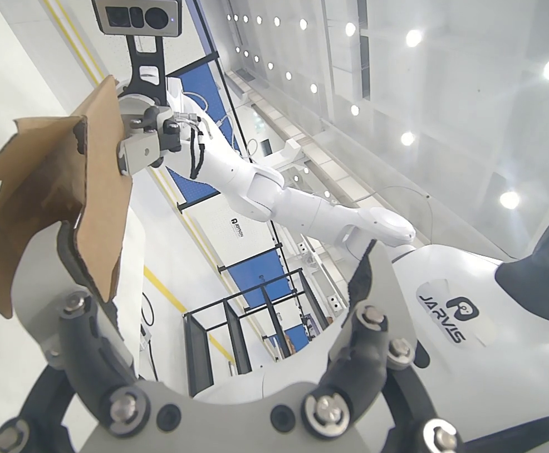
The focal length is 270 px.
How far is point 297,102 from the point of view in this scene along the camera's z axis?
6358 mm

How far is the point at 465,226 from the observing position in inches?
166.77

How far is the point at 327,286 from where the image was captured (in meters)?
5.18

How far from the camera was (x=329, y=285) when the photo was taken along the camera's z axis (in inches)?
204.50

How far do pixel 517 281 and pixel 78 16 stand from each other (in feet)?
10.22

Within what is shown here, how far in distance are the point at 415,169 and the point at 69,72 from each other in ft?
15.63

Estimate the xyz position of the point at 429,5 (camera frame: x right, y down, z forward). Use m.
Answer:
(1.817, -2.581, 3.242)

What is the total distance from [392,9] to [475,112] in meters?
1.72

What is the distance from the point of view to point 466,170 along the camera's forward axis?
12.711 feet

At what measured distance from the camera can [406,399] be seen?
0.236 feet

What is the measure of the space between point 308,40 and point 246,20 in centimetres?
174.7

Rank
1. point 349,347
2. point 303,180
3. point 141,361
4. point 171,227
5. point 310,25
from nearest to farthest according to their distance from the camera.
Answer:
point 349,347 < point 141,361 < point 171,227 < point 310,25 < point 303,180

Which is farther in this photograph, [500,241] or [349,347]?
[500,241]

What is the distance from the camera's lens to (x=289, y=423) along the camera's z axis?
5.6 cm

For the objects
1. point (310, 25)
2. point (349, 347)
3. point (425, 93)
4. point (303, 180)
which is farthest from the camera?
point (303, 180)

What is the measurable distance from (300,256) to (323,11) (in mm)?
4218

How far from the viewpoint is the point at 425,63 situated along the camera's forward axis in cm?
365.6

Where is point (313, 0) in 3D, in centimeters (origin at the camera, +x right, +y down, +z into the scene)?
(67.4, -382.3, 454.7)

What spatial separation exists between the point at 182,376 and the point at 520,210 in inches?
164.14

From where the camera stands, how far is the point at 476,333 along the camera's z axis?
0.34m

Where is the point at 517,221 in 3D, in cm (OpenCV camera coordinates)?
(298.2, -6.3, 358.5)

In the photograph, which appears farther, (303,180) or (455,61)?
(303,180)
